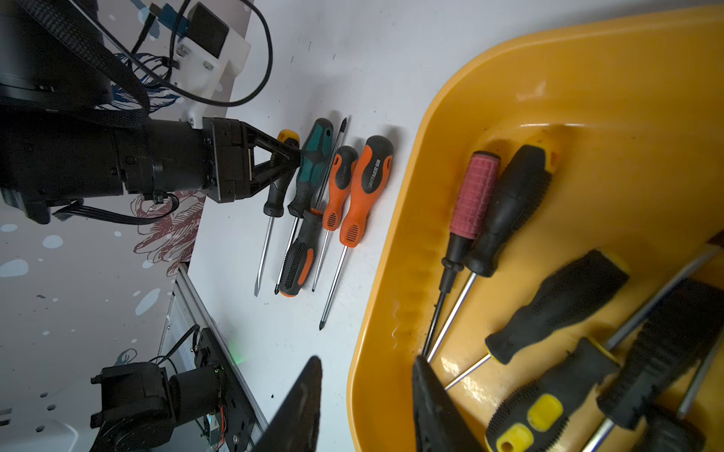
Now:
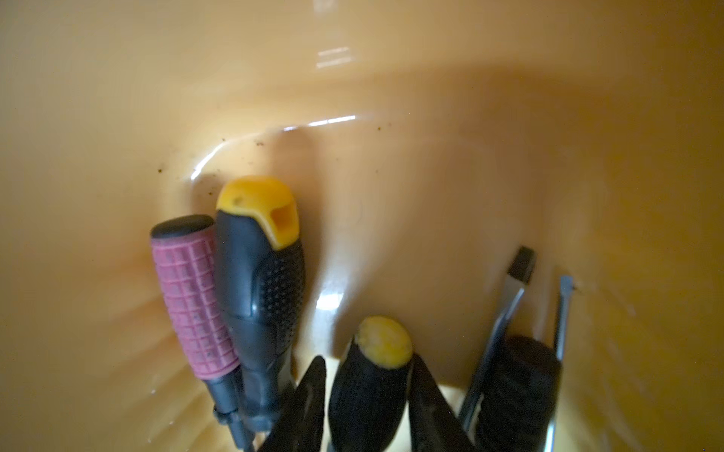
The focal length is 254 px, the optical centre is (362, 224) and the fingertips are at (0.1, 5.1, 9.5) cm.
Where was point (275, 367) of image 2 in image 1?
[503, 237]
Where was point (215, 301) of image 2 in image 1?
[489, 195]
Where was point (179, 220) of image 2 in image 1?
[489, 152]
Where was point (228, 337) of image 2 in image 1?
[484, 216]
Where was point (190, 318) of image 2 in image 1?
[474, 196]
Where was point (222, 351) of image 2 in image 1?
[475, 224]
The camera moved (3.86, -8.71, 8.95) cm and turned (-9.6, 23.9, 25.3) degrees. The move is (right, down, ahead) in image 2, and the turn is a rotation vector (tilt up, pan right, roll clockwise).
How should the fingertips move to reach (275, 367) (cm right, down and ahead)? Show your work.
In image 1: (503, 237)
Lens distortion: small
With the camera's turn undone = (503, 237) rotated by (9.6, -23.9, -25.3) degrees = (373, 162)
Shift in y = 162 − 367 = -205 px
Pixels from centre = 162 − 224 = -62 px
Depth = (focal length × move down − pixels from centre × move ahead) / shift = (254 × (-8.71) − (-62) × 8.95) / (-205) = (-2212.34 − (-554.9)) / (-205) = -1657.44 / (-205) = 8.1 cm
Right of the camera ≈ -2.8 cm
Down from the camera ≈ 4.3 cm
Offset = (right, down, depth) − fingertips = (-2.8, 4.3, 8.1) − (0.1, 5.1, 9.5) = (-2.9, -0.8, -1.4) cm
Between the fingers? maybe
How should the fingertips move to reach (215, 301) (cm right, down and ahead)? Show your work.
In image 1: (489, 195)
Lens distortion: small
With the camera's turn undone = (489, 195) rotated by (9.6, -23.9, -25.3) degrees = (348, 129)
Shift in y = 129 − 301 = -172 px
Pixels from centre = 129 − 224 = -95 px
Depth = (focal length × move down − pixels from centre × move ahead) / shift = (254 × (-8.71) − (-95) × 8.95) / (-172) = (-2212.34 − (-850.25)) / (-172) = -1362.09 / (-172) = 7.9 cm
Right of the camera = (x − centre x) × depth / focal length = (215 − 362) × 7.9 / 254 = -4.6 cm
Down from the camera = (y − centre y) × depth / focal length = (301 − 224) × 7.9 / 254 = 2.4 cm
Offset = (right, down, depth) − fingertips = (-4.6, 2.4, 7.9) − (0.1, 5.1, 9.5) = (-4.7, -2.7, -1.6) cm
Between the fingers? no
